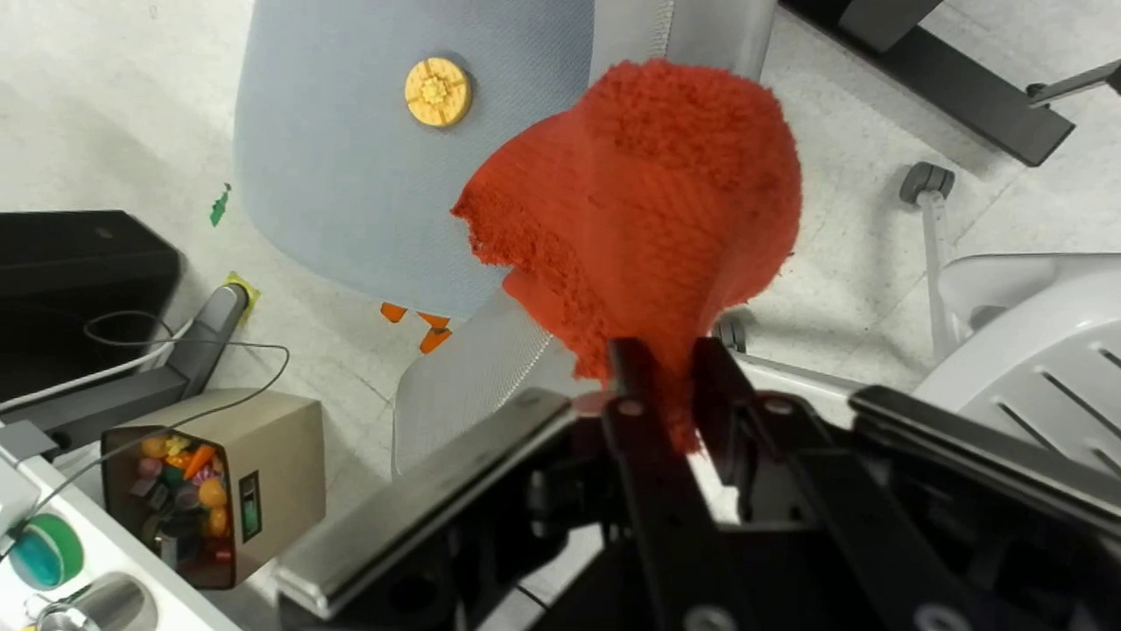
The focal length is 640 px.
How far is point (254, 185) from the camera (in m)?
0.811
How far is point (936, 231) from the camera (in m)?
0.917
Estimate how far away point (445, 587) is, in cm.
8.6
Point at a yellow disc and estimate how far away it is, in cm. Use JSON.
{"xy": [438, 86], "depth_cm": 70.8}
